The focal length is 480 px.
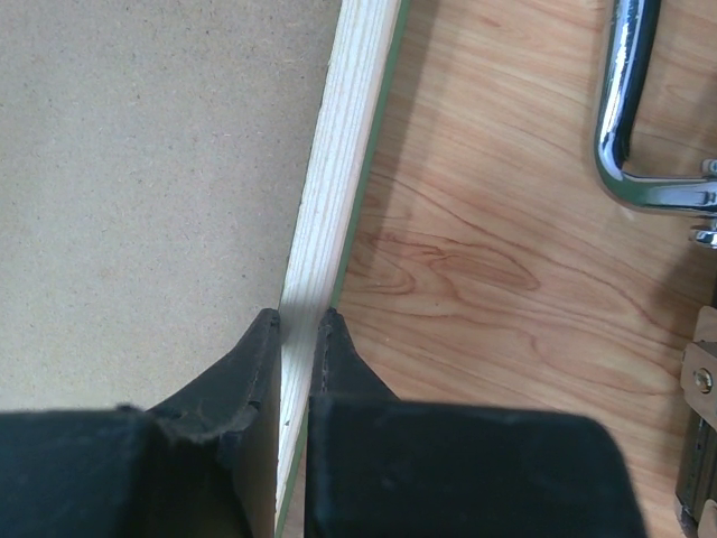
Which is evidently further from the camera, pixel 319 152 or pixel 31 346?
pixel 31 346

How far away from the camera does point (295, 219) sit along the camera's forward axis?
155 millimetres

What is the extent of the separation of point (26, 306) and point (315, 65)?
143mm

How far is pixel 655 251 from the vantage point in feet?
0.474

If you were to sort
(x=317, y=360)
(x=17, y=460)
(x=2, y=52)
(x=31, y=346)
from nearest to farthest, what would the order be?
(x=17, y=460) → (x=317, y=360) → (x=2, y=52) → (x=31, y=346)

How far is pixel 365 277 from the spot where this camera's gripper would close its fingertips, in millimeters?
29

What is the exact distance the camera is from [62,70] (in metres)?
0.152

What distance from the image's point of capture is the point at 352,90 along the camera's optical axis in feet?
0.429

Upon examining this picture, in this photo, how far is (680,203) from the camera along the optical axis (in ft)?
0.381

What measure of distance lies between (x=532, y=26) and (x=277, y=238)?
0.315 ft

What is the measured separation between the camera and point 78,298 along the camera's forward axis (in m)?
0.172

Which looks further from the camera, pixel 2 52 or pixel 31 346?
pixel 31 346

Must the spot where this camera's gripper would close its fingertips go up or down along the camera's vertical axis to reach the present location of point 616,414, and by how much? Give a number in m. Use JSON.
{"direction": "down", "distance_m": 0.028}

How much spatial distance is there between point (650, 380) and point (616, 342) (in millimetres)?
16

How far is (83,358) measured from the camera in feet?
0.583

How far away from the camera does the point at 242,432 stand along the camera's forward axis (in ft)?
0.234

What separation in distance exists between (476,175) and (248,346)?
0.085 metres

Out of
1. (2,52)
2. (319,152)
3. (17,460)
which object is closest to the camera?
(17,460)

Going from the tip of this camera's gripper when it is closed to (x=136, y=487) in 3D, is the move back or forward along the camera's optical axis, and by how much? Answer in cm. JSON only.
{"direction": "back", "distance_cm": 11.0}

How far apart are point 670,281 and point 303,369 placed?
109 mm

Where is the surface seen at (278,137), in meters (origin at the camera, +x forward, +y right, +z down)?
(0.149, -0.025, -0.041)

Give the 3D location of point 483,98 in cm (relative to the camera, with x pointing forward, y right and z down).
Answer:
(14.1, 3.6, -4.9)

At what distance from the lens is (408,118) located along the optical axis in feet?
0.478

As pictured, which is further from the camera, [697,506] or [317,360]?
[697,506]

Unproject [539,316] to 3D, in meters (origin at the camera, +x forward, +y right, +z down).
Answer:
(0.154, 0.055, 0.015)

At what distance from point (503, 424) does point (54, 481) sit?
3.0 cm

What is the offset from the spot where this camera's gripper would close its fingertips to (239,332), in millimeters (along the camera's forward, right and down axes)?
(21, -23, 6)
